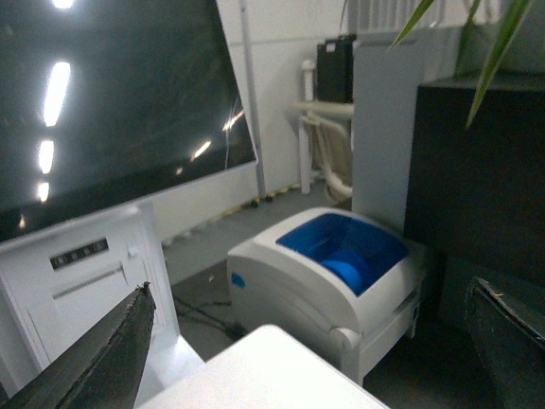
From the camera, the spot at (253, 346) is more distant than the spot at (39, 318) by 8.3 centimetres.
